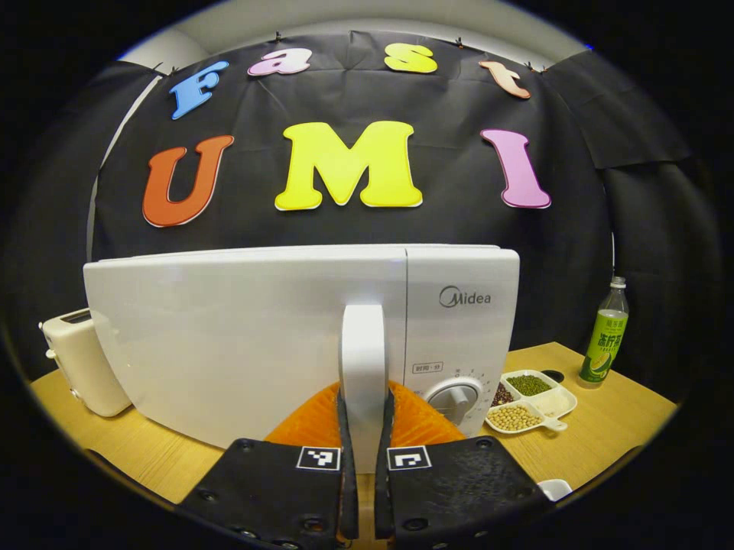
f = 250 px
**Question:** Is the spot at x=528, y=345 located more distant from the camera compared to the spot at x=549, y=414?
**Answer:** yes

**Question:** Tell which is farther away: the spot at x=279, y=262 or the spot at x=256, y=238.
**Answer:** the spot at x=256, y=238

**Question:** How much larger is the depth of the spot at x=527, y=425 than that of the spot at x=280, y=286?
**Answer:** ~0.07 m

